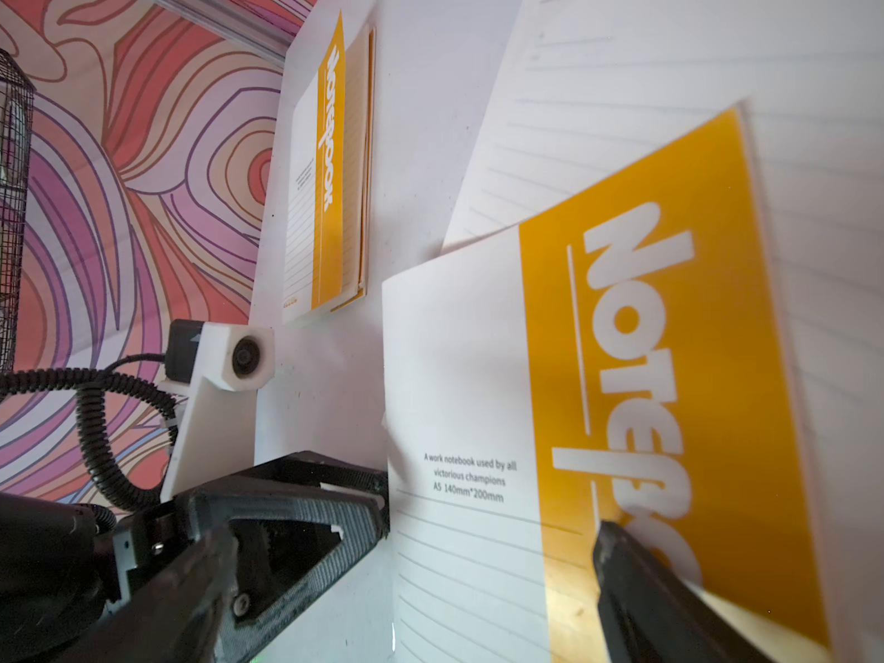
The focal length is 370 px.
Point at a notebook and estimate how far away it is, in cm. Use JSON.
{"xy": [589, 392], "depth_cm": 11.1}
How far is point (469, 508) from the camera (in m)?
0.144
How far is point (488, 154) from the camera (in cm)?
16.2
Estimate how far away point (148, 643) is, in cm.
6.5
